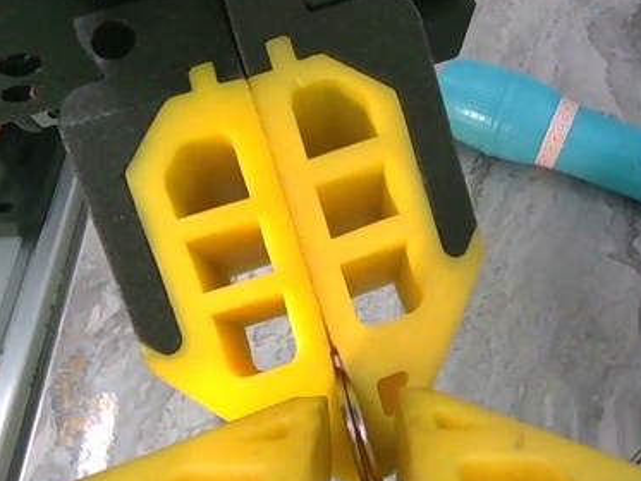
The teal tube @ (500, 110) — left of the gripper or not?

no

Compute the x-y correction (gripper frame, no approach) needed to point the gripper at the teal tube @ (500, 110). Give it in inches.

2.8 in to the right and 1.7 in down

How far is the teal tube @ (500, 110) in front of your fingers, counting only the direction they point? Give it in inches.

9.5 in

